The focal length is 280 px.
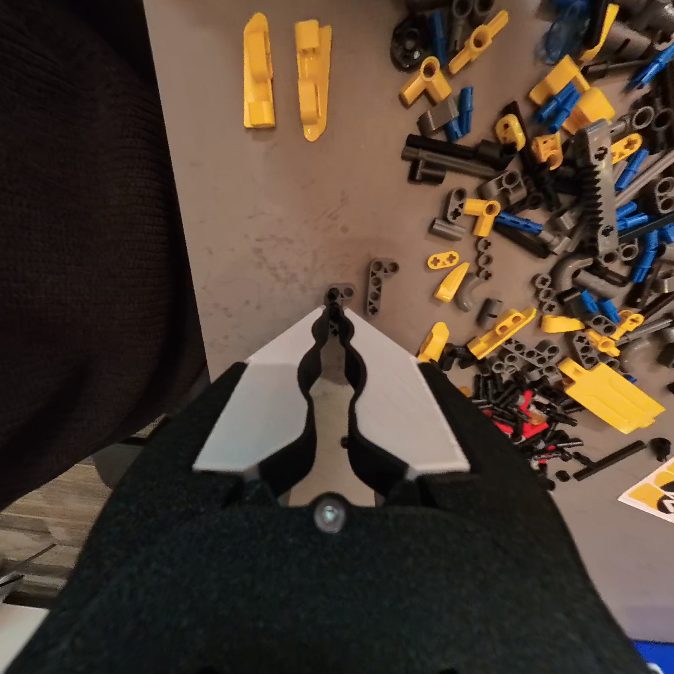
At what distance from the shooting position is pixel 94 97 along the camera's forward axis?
6.96 inches

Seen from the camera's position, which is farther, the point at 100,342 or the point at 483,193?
the point at 100,342

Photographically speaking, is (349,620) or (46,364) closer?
(349,620)

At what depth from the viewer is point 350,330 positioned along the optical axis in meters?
0.119

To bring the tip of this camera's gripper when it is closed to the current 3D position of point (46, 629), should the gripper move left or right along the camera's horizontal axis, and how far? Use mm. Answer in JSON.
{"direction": "left", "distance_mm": 44}

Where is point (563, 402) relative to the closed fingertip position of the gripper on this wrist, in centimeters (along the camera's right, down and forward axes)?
(14.3, 5.5, 2.5)

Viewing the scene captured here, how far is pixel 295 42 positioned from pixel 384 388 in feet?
0.489

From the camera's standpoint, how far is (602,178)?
0.117m

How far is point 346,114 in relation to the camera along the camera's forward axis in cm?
13.0

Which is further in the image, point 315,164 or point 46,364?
point 46,364

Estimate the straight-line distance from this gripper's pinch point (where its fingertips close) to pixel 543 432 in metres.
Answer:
0.161

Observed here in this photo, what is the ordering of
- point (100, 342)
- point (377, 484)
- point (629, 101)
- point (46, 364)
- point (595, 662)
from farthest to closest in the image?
point (100, 342), point (46, 364), point (629, 101), point (377, 484), point (595, 662)

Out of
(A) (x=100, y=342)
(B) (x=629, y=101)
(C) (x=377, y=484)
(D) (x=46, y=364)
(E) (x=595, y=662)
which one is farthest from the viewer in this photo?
(A) (x=100, y=342)

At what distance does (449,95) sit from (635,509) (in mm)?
302

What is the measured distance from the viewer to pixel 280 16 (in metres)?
0.118

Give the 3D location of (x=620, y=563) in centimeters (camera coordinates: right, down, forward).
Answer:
(23.6, 18.9, 23.6)

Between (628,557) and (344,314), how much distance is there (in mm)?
321

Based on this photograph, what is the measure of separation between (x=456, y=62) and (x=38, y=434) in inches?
11.94

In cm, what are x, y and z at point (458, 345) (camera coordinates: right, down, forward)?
(7.4, 0.5, 17.1)

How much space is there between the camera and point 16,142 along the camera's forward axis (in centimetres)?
14.8

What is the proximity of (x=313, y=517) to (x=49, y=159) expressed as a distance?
0.769 feet

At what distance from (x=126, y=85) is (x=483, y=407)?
30.2 cm

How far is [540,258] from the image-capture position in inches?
5.76

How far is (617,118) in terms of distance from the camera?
0.120 m

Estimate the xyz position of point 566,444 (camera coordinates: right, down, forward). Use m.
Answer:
(0.151, 0.071, 0.187)

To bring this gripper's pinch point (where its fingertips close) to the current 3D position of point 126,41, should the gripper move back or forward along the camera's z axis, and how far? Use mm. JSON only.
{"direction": "forward", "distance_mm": 44}

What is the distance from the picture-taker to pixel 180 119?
0.446ft
